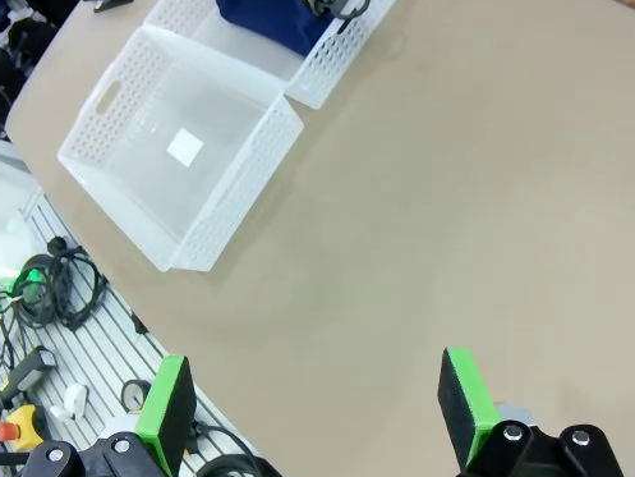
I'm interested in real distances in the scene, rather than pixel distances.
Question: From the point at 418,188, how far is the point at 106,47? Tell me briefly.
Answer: 0.611 meters or so.

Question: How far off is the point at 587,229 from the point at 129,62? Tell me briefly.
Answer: About 0.581 meters apart.

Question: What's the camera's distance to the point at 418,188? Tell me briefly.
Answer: Approximately 0.425 meters.

